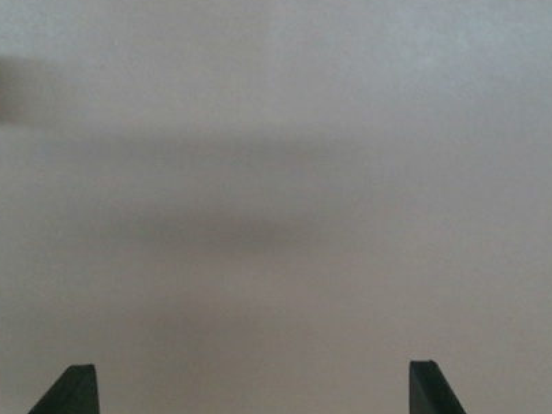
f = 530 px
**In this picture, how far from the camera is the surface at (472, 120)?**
54 cm

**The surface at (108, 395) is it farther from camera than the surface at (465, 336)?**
yes

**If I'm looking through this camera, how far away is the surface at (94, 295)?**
67 cm

